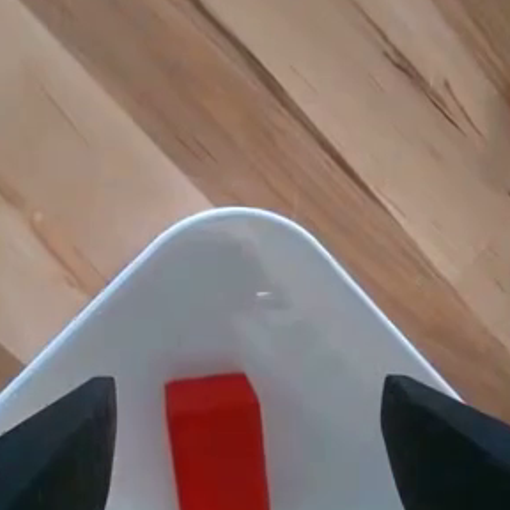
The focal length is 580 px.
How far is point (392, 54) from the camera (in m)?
0.197
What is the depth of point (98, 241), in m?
0.201
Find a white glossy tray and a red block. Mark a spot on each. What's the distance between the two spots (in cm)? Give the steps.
White glossy tray: at (241, 284), depth ≈ 20.7 cm
Red block: at (216, 468), depth ≈ 17.9 cm
Gap across the image ≈ 5.9 cm
Depth gap = 20.7 - 17.9 = 2.8 cm
Total distance = √(gap across the image² + depth gap²) = √(5.9² + 2.8²) = 6.5 cm
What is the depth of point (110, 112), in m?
0.193
